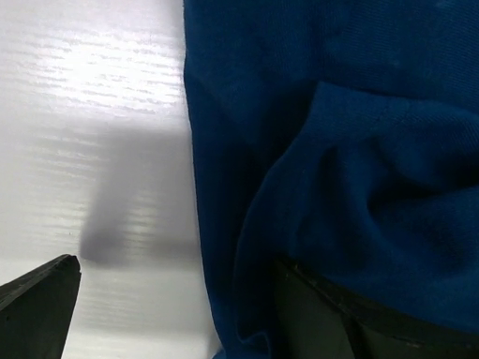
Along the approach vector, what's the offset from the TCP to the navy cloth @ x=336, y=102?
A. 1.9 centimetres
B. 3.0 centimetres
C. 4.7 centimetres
A
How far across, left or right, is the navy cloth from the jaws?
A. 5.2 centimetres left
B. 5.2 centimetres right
B
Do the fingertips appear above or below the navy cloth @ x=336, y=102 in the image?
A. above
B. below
B
